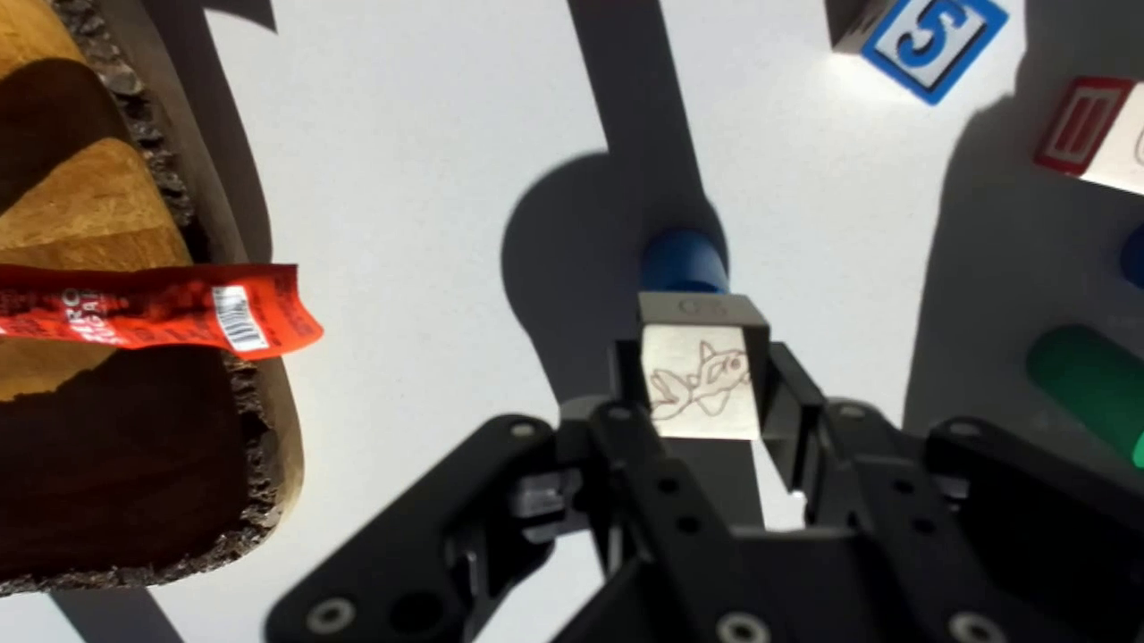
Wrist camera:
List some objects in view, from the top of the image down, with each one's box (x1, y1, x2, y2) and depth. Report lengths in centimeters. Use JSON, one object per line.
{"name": "wooden tray", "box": [0, 0, 303, 596], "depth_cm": 28.2}
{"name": "blue cylinder", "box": [641, 230, 728, 293], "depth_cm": 22.3}
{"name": "red snack wrapper", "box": [0, 264, 324, 360], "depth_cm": 20.2}
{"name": "green cylinder", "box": [1026, 326, 1144, 469], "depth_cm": 22.2}

